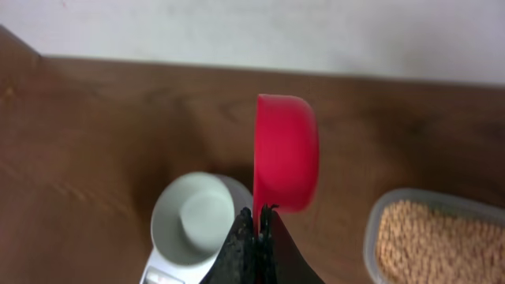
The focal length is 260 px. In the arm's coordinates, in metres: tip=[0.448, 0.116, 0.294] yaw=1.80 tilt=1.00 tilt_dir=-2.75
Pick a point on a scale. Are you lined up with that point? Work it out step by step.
Scale: pixel (163, 272)
Where the gripper would land if lowered straight down: (305, 279)
Gap right in the picture ≈ -0.204 m
Gap up in the picture ≈ 0.010 m
Picture right, in the arm's axes = (cos(yaw), sin(yaw)) = (cos(1.80), sin(1.80)) = (-0.227, 0.974)
Picture up, in the arm's axes = (-sin(yaw), cos(yaw)) = (-0.974, -0.227)
Move = gap right × picture right + gap up × picture up = -0.204 × (-0.227, 0.974) + 0.010 × (-0.974, -0.227) = (0.037, -0.201) m
Target = tip + move = (0.448, 0.116) + (0.037, -0.201) = (0.485, -0.085) m
Length of the move = √(0.037² + (-0.201)²) = 0.204 m
Lined up (within 0.02 m)? 0.204 ≥ 0.02, so no
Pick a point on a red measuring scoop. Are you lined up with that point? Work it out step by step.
Red measuring scoop: pixel (286, 138)
Where the gripper would land if lowered straight down: (305, 279)
Gap right in the picture ≈ 0.017 m (as if seen from straight overhead; perspective puts the point's pixel left of the landing spot)
Gap up in the picture ≈ 0.035 m
Picture right, in the arm's axes = (cos(yaw), sin(yaw)) = (cos(1.80), sin(1.80)) = (-0.227, 0.974)
Picture up, in the arm's axes = (-sin(yaw), cos(yaw)) = (-0.974, -0.227)
Move = gap right × picture right + gap up × picture up = 0.017 × (-0.227, 0.974) + 0.035 × (-0.974, -0.227) = (-0.038, 0.009) m
Target = tip + move = (0.448, 0.116) + (-0.038, 0.009) = (0.410, 0.125) m
Length of the move = √((-0.038)² + 0.009²) = 0.039 m
Lined up (within 0.02 m)? 0.039 ≥ 0.02, so no
